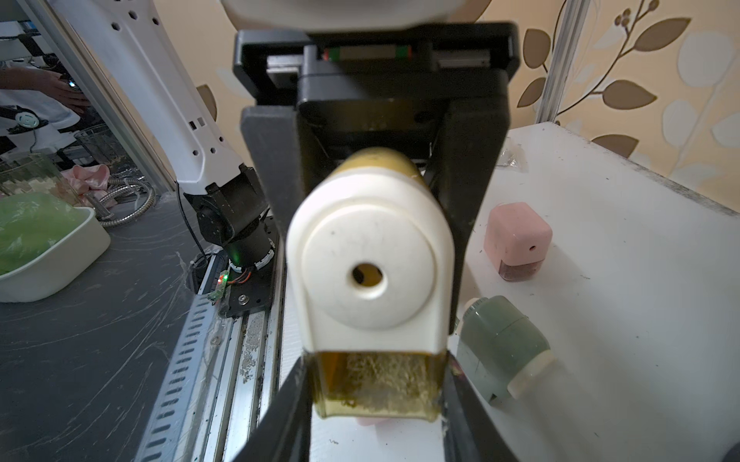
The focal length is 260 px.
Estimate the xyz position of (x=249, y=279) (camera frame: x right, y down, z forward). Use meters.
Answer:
(-0.195, 0.075, 0.396)

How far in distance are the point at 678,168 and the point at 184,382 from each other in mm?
835

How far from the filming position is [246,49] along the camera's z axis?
0.297 ft

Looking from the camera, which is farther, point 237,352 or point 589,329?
point 237,352

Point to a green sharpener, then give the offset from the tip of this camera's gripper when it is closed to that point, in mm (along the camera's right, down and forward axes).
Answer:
[500, 349], offset (106, 47, 127)

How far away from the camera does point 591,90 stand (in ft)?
1.973

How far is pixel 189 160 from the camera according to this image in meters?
0.289

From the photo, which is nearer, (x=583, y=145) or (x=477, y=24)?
(x=477, y=24)

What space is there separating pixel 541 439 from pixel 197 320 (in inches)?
16.74

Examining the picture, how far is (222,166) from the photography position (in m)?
0.314

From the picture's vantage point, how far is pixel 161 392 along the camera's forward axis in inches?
11.77

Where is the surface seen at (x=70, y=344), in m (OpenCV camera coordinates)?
(-0.425, 0.152, 0.359)

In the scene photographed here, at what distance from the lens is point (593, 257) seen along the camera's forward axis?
368 mm

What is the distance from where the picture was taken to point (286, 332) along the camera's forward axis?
13.38 inches

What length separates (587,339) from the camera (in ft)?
0.948

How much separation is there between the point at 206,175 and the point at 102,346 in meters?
0.275

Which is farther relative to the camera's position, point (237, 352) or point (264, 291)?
point (264, 291)

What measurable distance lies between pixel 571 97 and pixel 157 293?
3.161 ft

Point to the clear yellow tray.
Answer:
[376, 386]
